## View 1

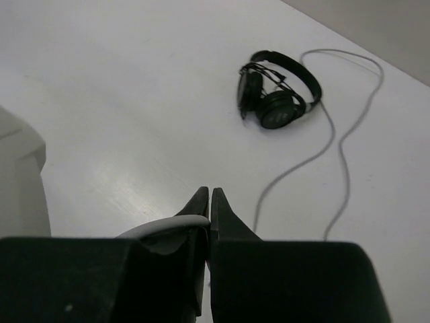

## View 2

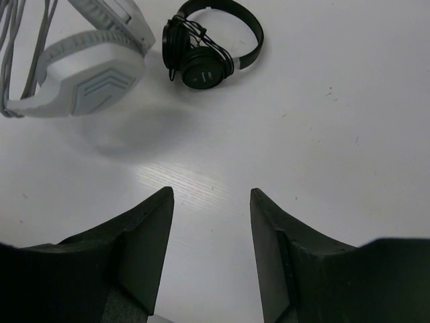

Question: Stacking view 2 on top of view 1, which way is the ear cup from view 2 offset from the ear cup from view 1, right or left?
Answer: left

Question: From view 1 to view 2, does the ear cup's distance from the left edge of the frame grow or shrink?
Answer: shrink

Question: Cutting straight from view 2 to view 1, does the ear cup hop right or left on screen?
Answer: right

